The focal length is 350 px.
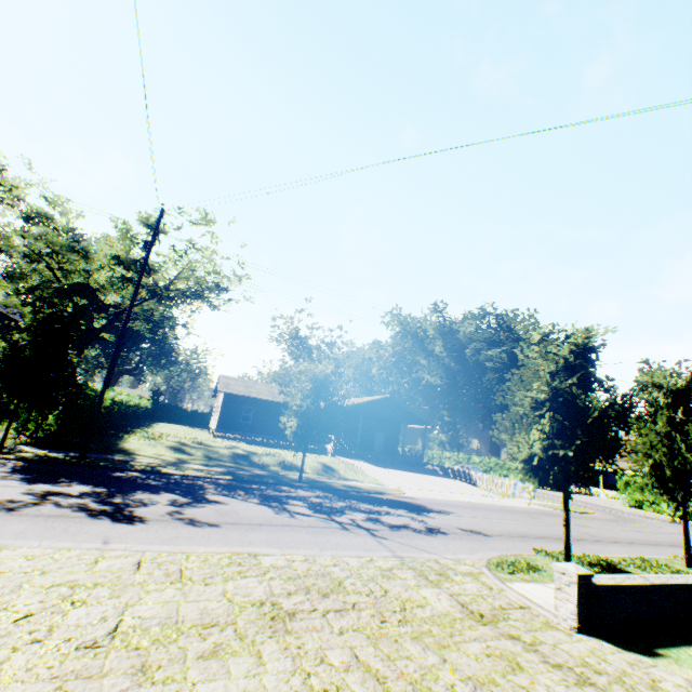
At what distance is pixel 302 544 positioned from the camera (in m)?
8.10

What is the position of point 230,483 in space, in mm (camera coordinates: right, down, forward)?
(-4867, 5827, 14625)

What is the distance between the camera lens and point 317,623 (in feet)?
15.9

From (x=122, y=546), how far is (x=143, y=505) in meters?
3.26

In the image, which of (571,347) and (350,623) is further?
(571,347)

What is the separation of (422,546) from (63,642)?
8072mm

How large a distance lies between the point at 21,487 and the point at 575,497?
45.1 metres

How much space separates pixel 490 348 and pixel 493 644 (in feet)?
242

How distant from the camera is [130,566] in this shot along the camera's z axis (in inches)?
221

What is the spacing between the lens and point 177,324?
26.1 meters

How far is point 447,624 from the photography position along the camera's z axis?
539 cm

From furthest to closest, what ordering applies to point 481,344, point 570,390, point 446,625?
point 481,344 > point 570,390 > point 446,625

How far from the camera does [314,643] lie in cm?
433

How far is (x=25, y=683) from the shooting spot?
3051mm

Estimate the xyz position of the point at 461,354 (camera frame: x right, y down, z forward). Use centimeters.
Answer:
(2652, 187, 7969)

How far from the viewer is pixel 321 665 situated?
12.7ft

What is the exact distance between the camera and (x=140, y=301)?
24203 mm

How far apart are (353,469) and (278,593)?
20513 mm

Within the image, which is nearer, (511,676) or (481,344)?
(511,676)

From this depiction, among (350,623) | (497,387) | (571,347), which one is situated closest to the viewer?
(350,623)

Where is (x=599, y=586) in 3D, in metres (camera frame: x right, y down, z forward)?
(4.42, 4.20, 6.04)

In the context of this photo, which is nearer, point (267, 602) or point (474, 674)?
point (474, 674)

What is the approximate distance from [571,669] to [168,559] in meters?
6.26
